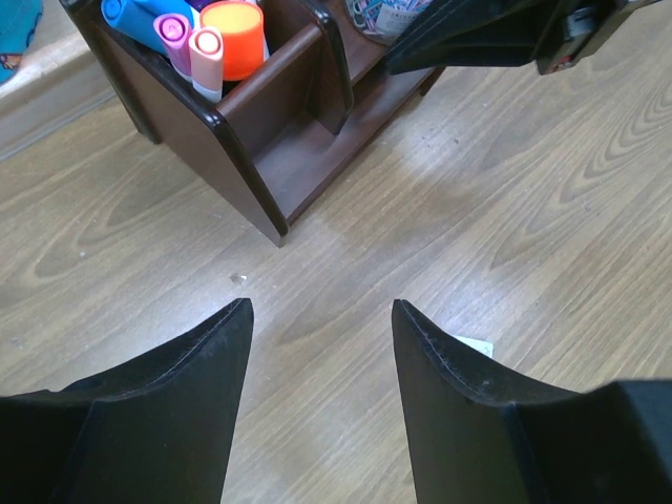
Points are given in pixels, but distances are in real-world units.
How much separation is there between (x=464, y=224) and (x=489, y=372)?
268mm

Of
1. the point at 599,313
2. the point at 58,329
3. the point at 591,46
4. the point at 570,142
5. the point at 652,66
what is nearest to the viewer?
the point at 591,46

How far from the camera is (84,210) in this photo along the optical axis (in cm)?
29.3

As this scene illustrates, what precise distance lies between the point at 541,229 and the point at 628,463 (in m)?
0.347

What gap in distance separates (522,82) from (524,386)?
370 mm

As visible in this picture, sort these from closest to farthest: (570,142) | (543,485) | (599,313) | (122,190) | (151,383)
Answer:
1. (543,485)
2. (151,383)
3. (122,190)
4. (599,313)
5. (570,142)

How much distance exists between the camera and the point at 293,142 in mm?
276

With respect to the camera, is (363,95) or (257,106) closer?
(257,106)

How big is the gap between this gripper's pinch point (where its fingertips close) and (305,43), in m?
0.133

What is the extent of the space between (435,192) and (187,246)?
198mm

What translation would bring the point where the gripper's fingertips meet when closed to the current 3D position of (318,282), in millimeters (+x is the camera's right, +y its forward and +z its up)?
(-9, 161, -1)

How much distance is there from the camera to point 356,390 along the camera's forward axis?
30.2 centimetres

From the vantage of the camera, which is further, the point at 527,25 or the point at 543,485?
the point at 527,25

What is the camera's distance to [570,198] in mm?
355

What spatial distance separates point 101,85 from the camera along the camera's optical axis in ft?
0.956

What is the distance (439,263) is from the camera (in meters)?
0.327

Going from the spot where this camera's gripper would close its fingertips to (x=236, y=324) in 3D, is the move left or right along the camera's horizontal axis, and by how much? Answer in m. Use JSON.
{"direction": "left", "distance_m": 0.025}

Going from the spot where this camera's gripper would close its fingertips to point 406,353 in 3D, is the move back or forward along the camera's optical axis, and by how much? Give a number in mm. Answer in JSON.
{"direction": "back", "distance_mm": 30}

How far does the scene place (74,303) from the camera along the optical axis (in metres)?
0.282

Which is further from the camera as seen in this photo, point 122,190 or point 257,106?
point 122,190

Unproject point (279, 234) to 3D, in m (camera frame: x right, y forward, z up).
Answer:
(-0.038, 0.264, 0.014)

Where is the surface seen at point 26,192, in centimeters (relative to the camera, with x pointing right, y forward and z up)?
(-22.2, 28.9, 4.6)

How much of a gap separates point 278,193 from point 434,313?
15.1 cm

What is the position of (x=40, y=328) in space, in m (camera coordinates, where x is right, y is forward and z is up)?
(-0.203, 0.277, -0.048)

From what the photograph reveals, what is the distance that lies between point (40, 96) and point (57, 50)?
0.103ft

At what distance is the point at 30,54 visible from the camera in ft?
0.831

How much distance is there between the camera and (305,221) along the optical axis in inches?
12.44
